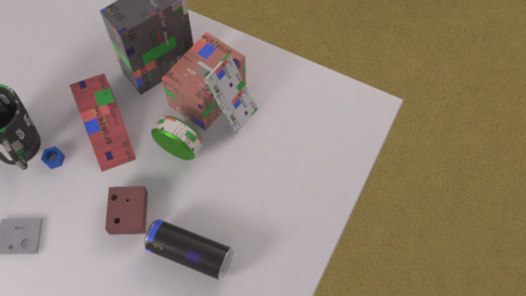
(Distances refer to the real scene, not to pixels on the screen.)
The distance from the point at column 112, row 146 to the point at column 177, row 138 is 5.5 inches.
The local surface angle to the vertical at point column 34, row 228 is 90°.
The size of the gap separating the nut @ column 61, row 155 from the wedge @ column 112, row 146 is 2.0 inches.
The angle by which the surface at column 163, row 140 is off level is 90°.
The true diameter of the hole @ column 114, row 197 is 0.4 inches.
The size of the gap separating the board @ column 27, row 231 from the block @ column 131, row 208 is 4.4 inches.
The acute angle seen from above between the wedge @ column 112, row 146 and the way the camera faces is 24°.
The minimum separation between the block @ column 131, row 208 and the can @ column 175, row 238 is 0.6 inches.
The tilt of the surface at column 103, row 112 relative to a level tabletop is 25°.
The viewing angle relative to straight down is 26°.
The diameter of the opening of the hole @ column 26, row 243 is 0.7 inches.
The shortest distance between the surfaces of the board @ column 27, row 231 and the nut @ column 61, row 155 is 3.5 inches.
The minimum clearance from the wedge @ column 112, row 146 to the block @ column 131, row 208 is 1.8 inches.
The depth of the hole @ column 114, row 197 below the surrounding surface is 0.4 inches.
